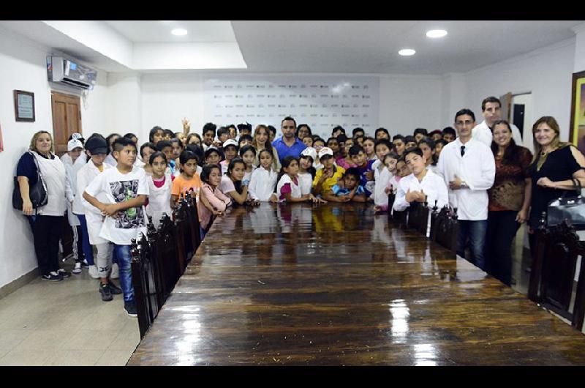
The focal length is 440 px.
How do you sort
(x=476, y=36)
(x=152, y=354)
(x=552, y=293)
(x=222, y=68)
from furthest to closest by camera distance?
(x=222, y=68) > (x=476, y=36) > (x=552, y=293) > (x=152, y=354)

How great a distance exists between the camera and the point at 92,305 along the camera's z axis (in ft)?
11.7

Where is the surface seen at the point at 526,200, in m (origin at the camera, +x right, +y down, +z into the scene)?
(1.89, 0.05, 3.57)

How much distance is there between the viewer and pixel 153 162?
3461 millimetres

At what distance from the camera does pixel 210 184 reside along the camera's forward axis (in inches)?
146

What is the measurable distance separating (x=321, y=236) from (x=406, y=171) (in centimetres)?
113

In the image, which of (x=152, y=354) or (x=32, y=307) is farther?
(x=32, y=307)

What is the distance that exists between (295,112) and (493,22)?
12.9ft

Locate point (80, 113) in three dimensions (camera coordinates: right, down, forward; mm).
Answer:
(-2755, -1038, 5742)

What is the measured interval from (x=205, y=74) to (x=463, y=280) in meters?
6.31

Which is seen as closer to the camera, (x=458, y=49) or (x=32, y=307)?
(x=32, y=307)

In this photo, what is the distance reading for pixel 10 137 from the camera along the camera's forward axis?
4.02 meters

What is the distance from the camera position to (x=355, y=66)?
6535mm

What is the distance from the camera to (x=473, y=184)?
10.7ft

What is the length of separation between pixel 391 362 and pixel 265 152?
316cm

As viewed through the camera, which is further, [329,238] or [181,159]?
[181,159]

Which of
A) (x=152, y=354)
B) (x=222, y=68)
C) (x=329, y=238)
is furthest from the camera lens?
(x=222, y=68)

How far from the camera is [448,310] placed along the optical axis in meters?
1.47

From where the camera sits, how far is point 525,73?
5410 mm

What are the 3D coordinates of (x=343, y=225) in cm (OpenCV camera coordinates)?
(34, 21, 300)

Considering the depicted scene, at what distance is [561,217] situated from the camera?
3092 mm

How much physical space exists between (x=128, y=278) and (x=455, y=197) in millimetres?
2542

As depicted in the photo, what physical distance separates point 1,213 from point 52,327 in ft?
4.33
